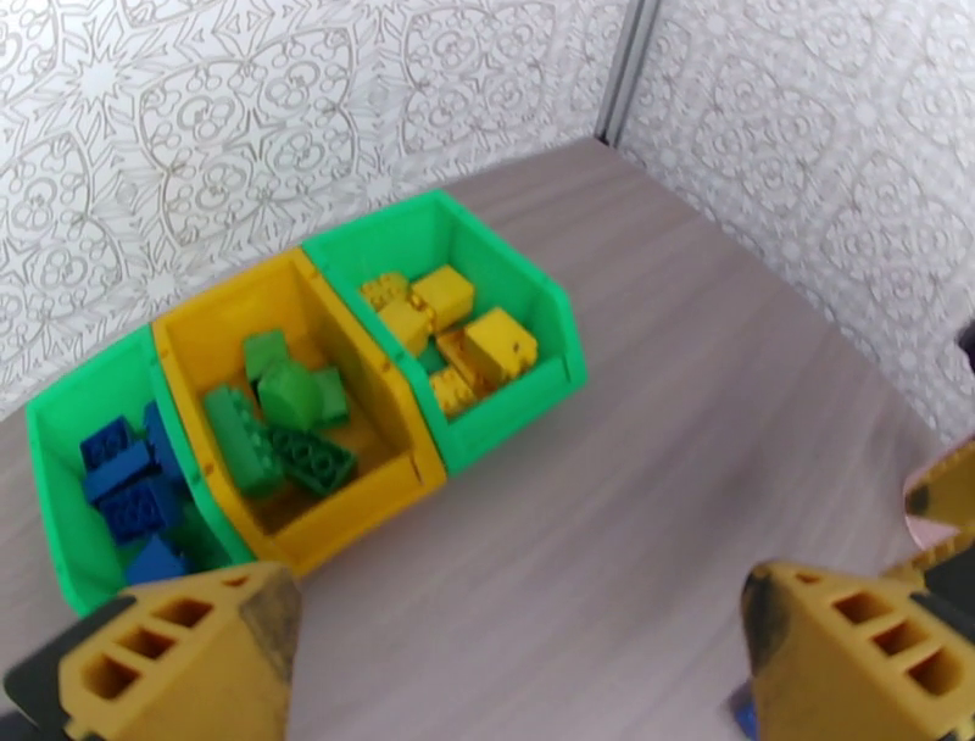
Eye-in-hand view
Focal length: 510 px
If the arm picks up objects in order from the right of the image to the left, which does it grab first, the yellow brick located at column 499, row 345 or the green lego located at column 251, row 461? the yellow brick
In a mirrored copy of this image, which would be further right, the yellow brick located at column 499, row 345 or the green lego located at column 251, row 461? the green lego
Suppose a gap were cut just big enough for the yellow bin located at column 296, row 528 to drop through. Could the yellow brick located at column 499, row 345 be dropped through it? yes
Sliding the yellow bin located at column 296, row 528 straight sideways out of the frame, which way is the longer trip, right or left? right
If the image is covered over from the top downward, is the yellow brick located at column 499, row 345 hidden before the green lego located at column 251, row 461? yes
